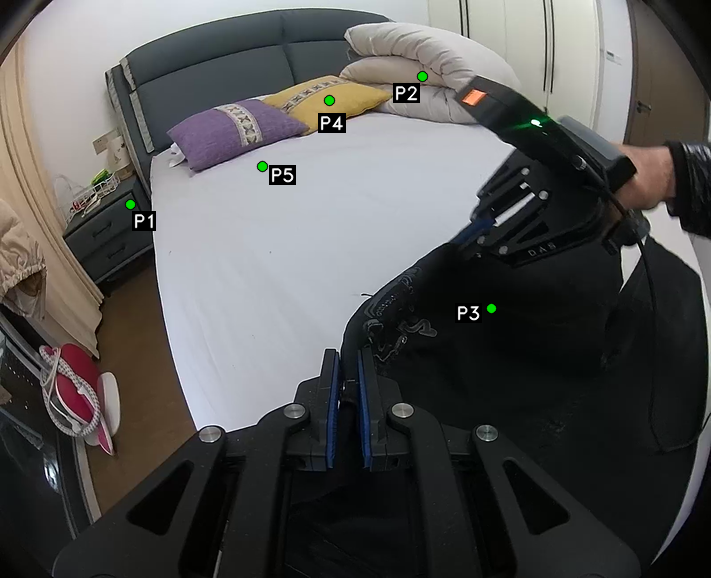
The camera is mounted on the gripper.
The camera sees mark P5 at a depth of 64.2cm.
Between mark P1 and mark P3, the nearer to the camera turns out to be mark P3.
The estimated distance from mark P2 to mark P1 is 134.7cm.
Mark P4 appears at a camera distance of 86.5cm.
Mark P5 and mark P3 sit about 63.8cm from each other.
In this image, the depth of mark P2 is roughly 80.1cm.
